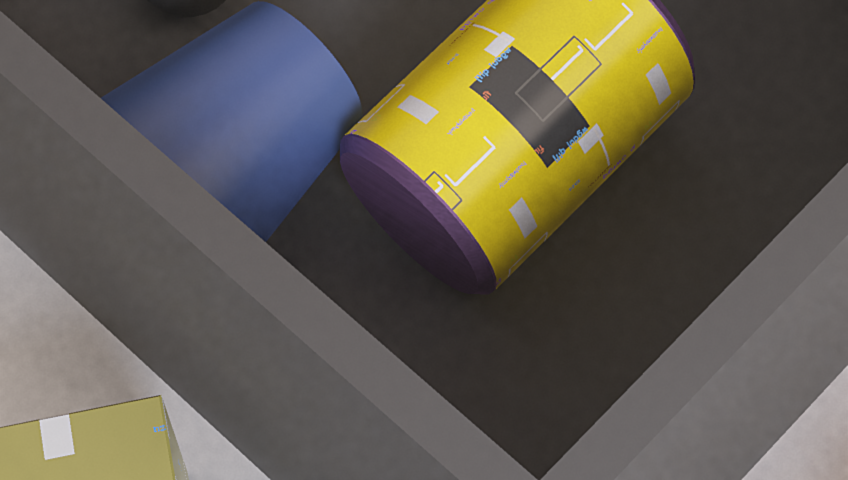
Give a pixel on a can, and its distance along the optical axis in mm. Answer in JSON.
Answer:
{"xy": [514, 129], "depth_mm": 697}

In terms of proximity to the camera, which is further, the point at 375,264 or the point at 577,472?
the point at 375,264

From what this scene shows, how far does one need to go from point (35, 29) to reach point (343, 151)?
0.509 feet

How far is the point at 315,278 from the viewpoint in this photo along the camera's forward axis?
75.5 cm

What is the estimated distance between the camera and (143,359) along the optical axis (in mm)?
741

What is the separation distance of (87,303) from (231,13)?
13.3cm

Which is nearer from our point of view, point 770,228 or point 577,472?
point 577,472

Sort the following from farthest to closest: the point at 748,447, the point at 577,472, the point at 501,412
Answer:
the point at 501,412 > the point at 748,447 > the point at 577,472

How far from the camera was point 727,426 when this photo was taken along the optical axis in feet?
2.06

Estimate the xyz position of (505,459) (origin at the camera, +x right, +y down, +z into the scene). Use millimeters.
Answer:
(21, 57, 547)

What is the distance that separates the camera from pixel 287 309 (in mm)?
566

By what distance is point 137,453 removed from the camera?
2.140 ft

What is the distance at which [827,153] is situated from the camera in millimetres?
774

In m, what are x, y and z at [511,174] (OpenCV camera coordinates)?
(0.029, -0.022, 0.696)

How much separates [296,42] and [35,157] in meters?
0.11

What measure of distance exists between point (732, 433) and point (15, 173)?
0.24 metres

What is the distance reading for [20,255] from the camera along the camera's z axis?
764 mm

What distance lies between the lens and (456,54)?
0.71m
